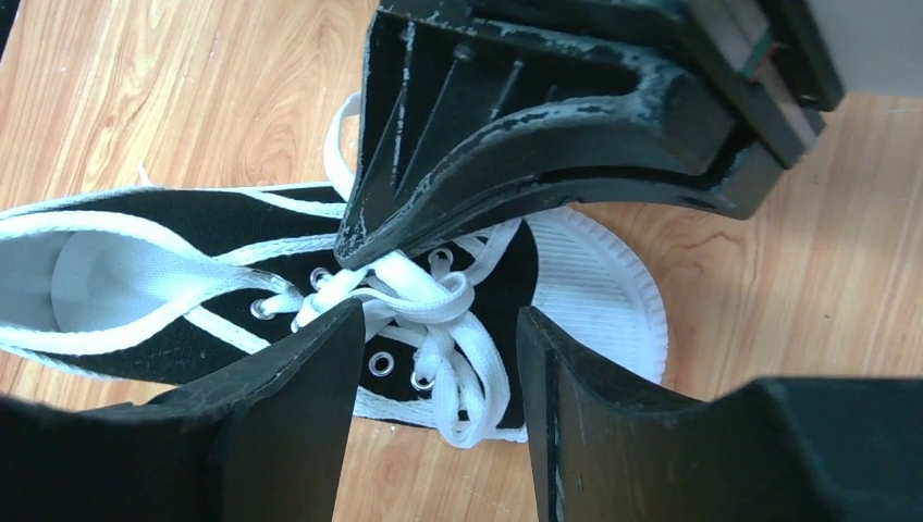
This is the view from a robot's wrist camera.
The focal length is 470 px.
### How much left-right adjustment before the fingers are lined up with the shoe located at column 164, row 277? Roughly is fine.
Left by 4 in

### Depth of the shoe from the viewer? Roughly is fine.
7 in

